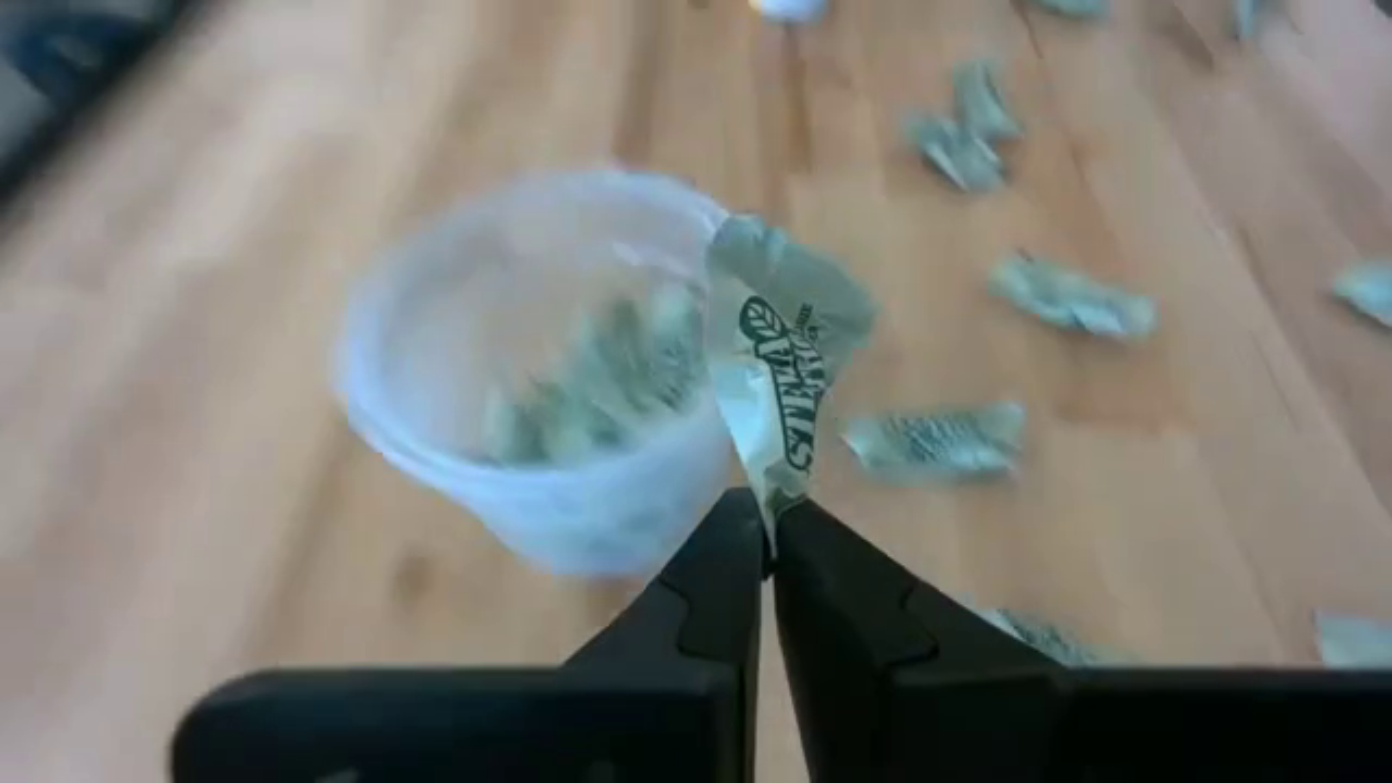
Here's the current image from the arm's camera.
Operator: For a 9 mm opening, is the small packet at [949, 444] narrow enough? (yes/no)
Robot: no
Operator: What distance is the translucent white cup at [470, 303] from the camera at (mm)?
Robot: About 208 mm.
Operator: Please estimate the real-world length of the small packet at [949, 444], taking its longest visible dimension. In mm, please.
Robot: I make the small packet at [949, 444] about 54 mm.
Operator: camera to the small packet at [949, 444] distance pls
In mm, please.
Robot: Estimated at 230 mm.
